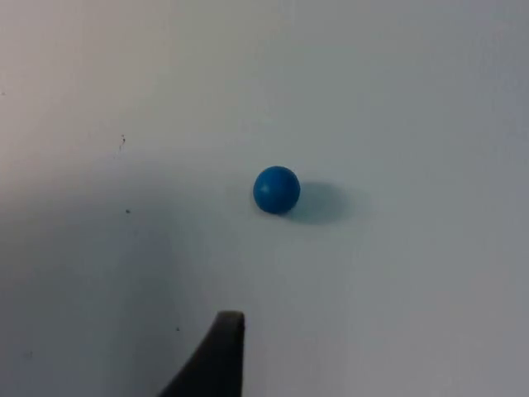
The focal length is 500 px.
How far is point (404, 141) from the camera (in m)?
0.513
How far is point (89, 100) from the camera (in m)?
0.523
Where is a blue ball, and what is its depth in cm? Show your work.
Pixel: (277, 188)
Edges: (276, 165), (276, 214)
Size in the image = 214 − 165 = 49 px
Real size ≈ 4.4 cm
Distance from the camera = focal length × real size / size in the image = 500 × 4.4 / 49 = 44.9 cm
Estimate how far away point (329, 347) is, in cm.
42.7
